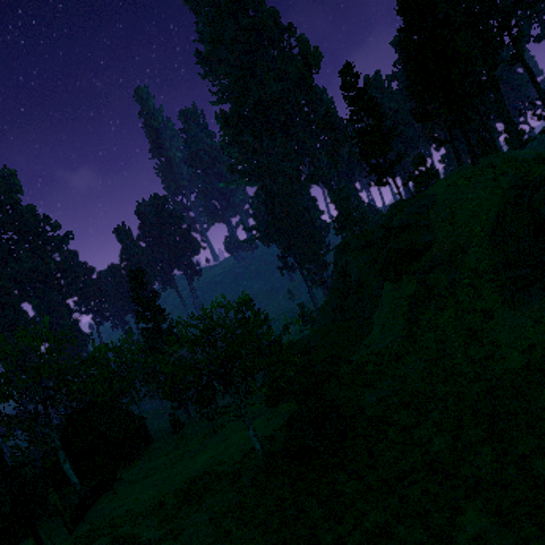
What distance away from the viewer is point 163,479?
130ft

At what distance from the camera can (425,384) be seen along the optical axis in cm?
2688

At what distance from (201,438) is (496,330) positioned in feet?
118

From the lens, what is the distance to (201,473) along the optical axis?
3644cm

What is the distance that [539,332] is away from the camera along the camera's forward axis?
23352mm

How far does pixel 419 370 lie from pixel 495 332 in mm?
4850

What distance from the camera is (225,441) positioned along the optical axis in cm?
4344

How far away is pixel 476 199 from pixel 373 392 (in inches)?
551

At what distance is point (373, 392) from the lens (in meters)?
29.8

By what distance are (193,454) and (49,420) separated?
14.2 m

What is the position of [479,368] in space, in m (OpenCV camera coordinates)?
(10.26, 4.87, 24.85)

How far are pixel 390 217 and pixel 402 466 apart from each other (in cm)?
2693

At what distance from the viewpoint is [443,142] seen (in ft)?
164

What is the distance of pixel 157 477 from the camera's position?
41876 mm

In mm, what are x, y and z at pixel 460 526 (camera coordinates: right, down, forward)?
(6131, 8285, 15482)

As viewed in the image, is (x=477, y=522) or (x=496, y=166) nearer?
(x=477, y=522)

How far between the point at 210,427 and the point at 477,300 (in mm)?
37792

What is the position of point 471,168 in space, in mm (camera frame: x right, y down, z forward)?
(14379, -7232, 38602)

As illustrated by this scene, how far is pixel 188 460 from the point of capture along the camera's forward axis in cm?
4648
